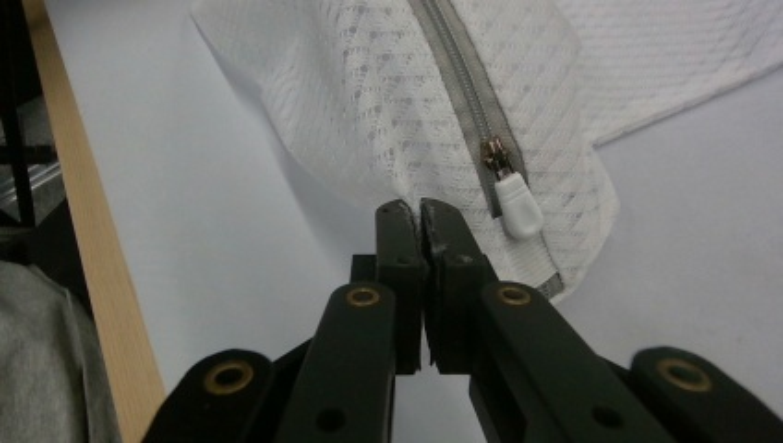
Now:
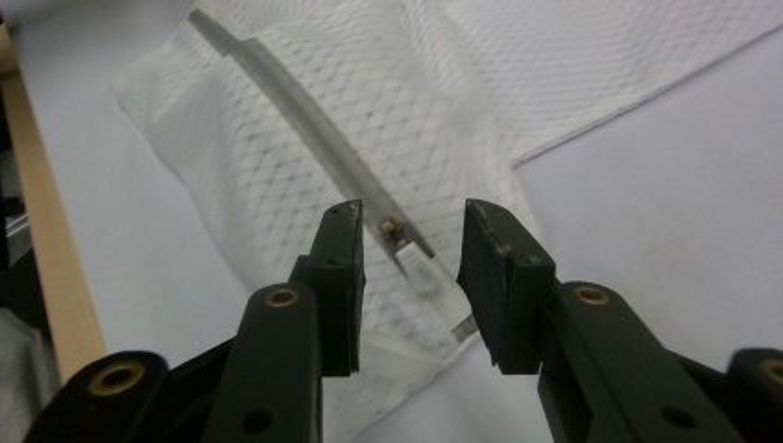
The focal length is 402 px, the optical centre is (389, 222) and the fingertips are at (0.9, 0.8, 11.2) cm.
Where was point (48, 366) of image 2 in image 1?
[80, 324]
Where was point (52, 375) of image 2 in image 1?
[85, 334]
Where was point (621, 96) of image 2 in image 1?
[721, 73]
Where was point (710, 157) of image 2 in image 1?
out of view
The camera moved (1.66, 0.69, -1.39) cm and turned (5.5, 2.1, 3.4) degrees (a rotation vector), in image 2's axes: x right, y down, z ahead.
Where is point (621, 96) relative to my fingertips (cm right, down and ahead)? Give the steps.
Same point in image 1: (721, 73)
Lens distortion: small
Corrected for the turn = (721, 73) rotated by (-5.5, -2.1, -3.4) degrees = (679, 101)
Parallax in x = 679 - 621 = 58 px
Pixels from centre = 679 - 389 = 290 px
Depth = (focal length * move right - pixels from centre * move ahead) / parallax = (402 * 1.66 - 290 * (-1.39)) / 58 = (667.32 - (-403.1)) / 58 = 1070.42 / 58 = 18.5 cm
Right of the camera = (x - centre x) * depth / focal length = (621 - 389) * 18.5 / 402 = 10.7 cm
Down from the camera = (y - centre y) * depth / focal length = (96 - 222) * 18.5 / 402 = -5.8 cm
From the fingertips = (right, down, depth) - fingertips = (10.7, -5.8, 18.5) - (0.9, 0.8, 11.2) = (9.8, -6.6, 7.3) cm
Between the fingers? no
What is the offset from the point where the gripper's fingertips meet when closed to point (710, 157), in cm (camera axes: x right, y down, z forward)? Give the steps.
Same point in image 1: out of view, so can't triangulate
Estimated depth ~ 16.4 cm
Right of the camera = (x - centre x) * depth / focal length = (710 - 389) * 16.4 / 402 = 13.1 cm
Down from the camera = (y - centre y) * depth / focal length = (157 - 222) * 16.4 / 402 = -2.7 cm
From the fingertips = (right, down, depth) - fingertips = (13.1, -2.7, 16.4) - (0.9, 0.8, 11.2) = (12.2, -3.5, 5.2) cm
Between the fingers? no
